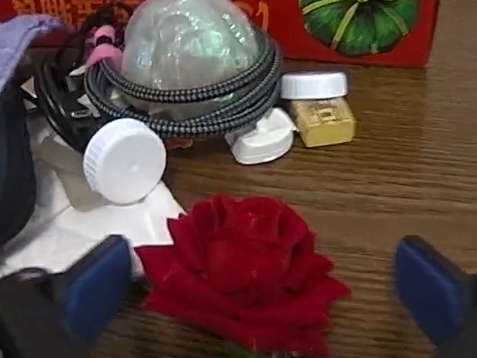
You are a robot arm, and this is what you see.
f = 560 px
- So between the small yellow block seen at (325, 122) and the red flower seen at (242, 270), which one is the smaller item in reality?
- the small yellow block
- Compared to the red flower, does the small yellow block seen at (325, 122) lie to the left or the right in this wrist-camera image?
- right
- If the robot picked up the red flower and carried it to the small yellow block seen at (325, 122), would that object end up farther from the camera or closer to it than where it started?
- farther
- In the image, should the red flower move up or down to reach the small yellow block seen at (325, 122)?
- up
